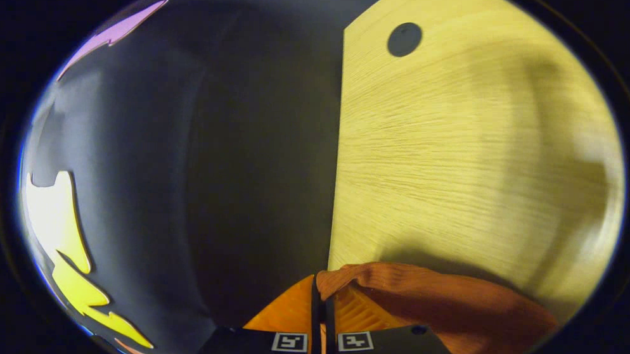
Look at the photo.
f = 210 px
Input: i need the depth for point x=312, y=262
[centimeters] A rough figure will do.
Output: roughly 36 centimeters
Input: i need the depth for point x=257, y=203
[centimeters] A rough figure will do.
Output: roughly 30 centimeters
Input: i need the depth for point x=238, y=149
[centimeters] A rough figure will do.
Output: roughly 28 centimeters
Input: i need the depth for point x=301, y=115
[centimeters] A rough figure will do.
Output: roughly 33 centimeters
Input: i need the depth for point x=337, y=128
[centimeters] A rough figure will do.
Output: roughly 37 centimeters
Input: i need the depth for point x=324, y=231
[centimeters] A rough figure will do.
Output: roughly 37 centimeters
